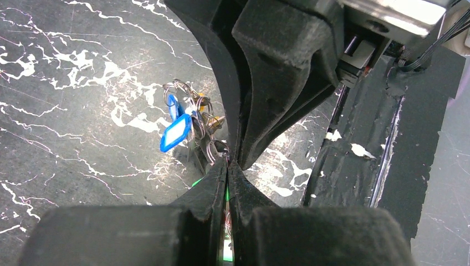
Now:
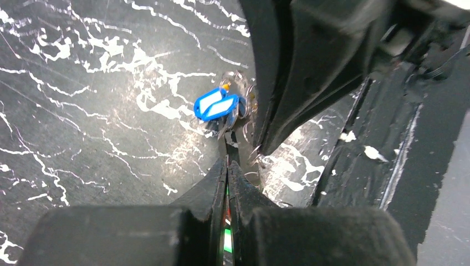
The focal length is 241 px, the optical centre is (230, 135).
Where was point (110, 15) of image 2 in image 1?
[75, 27]
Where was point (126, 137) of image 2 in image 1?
[102, 156]
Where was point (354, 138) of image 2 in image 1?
[340, 136]
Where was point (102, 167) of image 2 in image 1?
[79, 190]
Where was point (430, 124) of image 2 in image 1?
[414, 116]
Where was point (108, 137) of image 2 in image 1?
[84, 157]
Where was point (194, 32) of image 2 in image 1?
[168, 39]
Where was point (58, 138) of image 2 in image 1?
[28, 164]
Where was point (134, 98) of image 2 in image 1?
[109, 114]
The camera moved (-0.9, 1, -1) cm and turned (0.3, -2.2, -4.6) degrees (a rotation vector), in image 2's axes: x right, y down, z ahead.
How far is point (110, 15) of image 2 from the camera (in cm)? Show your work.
In image 1: (75, 27)
Lens distortion: small
Without the rotation = (75, 27) rotated by (-0.3, 2.2, 4.6) degrees = (97, 20)
Shift in x = 97 - 110 = -13 px
Pixels from centre = 97 - 230 = -133 px
Depth = (focal length * move right - pixels from centre * move ahead) / shift = (241 * (-0.9) - (-133) * (-1)) / (-13) = (-216.9 - 133) / (-13) = -349.9 / (-13) = 26.9 cm
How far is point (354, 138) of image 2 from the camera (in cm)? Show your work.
In image 1: (340, 136)
Lens distortion: small
Without the rotation = (340, 136) rotated by (-0.3, 2.2, 4.6) degrees = (351, 147)
Shift in y = 147 - 138 = 9 px, too small to triangulate
Depth ~ 27.4 cm
